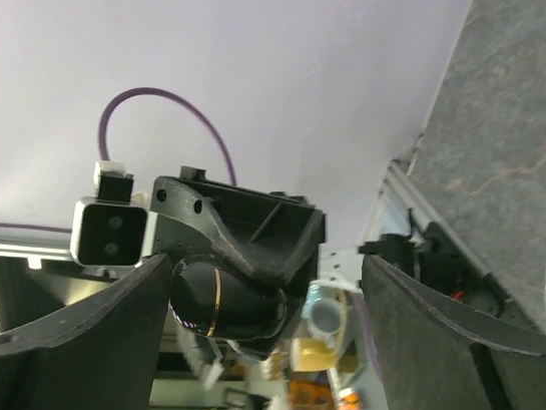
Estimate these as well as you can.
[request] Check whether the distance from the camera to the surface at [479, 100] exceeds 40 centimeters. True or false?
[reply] True.
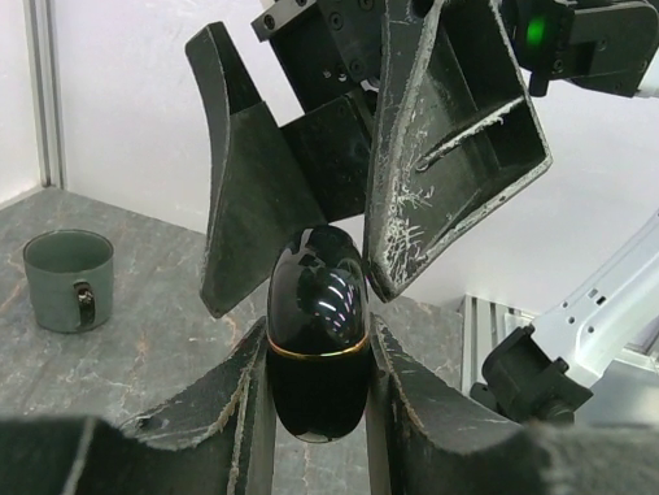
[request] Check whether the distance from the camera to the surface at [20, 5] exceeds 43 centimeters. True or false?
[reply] True.
